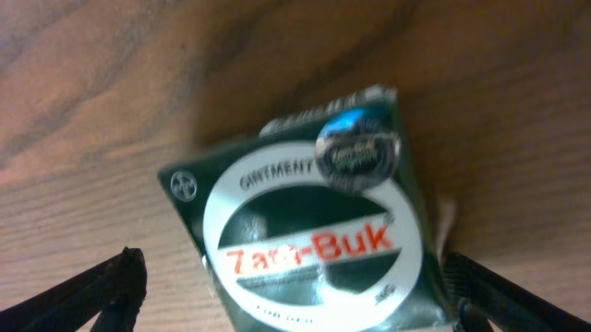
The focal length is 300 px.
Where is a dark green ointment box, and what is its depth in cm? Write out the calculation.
Position in the image: (298, 203)
Edge pixels: (203, 259), (423, 201)
Apparent size = sqrt((423 - 203)^2 + (259 - 201)^2) = 228 px
Actual size ≈ 5.9 cm
Distance from the camera = focal length * actual size / apparent size = 300 * 5.9 / 228 = 7.8 cm
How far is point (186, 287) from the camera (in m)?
0.125
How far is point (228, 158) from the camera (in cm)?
7.2
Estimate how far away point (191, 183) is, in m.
0.077
